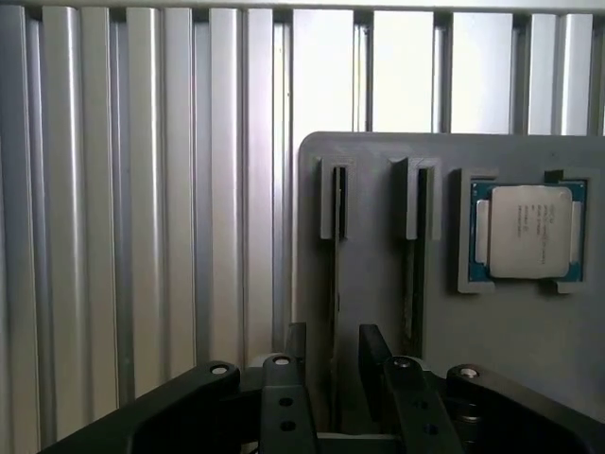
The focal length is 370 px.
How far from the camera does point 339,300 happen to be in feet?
0.59

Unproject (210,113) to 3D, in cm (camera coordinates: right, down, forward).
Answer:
(-4.5, -5.9, 18.4)

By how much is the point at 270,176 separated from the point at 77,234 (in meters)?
0.10

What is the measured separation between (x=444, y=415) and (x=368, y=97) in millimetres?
150

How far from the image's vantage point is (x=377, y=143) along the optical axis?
0.18m

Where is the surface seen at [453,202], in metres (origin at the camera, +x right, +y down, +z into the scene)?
(0.072, -0.014, 0.177)

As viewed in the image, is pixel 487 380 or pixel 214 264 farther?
pixel 214 264

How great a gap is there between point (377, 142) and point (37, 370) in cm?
20.4

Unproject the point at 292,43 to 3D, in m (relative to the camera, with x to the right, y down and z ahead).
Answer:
(-0.004, -0.092, 0.182)

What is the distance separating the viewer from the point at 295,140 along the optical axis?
0.18 m

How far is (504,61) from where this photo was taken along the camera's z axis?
7.25 inches

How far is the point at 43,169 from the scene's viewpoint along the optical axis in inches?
7.22

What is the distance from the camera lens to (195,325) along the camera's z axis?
0.616 feet

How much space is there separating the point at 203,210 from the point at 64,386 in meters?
0.11

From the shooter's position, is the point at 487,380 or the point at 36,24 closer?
the point at 487,380

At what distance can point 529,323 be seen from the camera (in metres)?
0.18

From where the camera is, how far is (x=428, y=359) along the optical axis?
0.601 ft

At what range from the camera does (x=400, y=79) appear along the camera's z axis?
0.602 feet

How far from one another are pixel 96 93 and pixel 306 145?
0.11m

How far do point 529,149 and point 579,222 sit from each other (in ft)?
0.13
